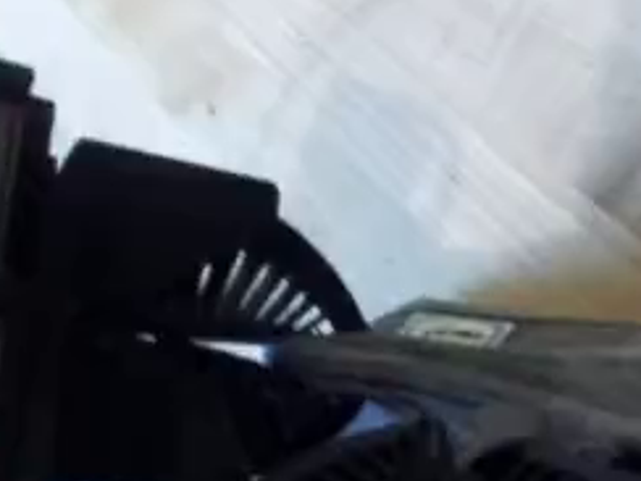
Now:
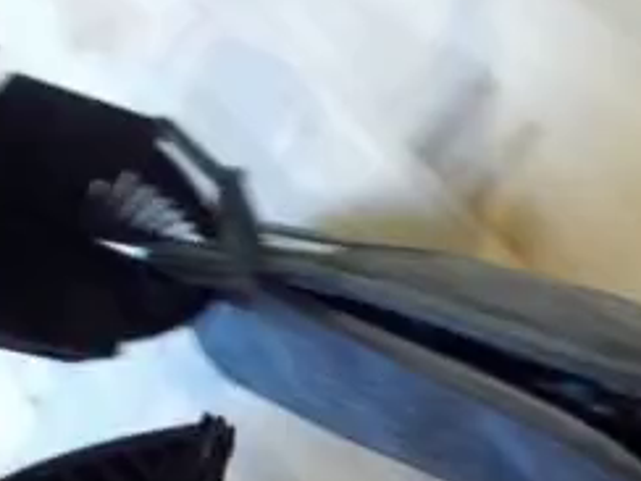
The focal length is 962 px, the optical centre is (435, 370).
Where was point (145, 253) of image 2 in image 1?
[267, 354]
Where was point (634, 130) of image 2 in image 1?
out of view
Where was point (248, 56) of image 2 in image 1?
[371, 98]
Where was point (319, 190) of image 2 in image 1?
[473, 252]
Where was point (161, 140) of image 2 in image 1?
[280, 211]
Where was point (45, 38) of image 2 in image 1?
[141, 103]
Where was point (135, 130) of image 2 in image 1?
[244, 200]
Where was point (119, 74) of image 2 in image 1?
[224, 136]
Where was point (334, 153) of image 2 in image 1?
[487, 206]
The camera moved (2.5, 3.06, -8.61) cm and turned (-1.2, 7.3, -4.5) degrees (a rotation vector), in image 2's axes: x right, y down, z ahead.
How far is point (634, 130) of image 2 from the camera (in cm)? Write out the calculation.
Same point in image 1: out of view, so can't triangulate
Estimated depth ≈ 38.3 cm
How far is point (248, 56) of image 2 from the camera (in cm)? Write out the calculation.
Same point in image 1: (371, 98)
Lens distortion: small
Corrected for the turn = (371, 98) rotated by (1.2, -7.3, 4.5) degrees = (269, 63)
Shift in x = 269 − 248 = 21 px
Pixels from centre = 269 − 435 = -166 px
Depth = (focal length × move right − pixels from centre × move ahead) / shift = (962 × 2.5 − (-166) × (-8.61)) / 21 = (2405 − 1429.26) / 21 = 975.74 / 21 = 46.5 cm
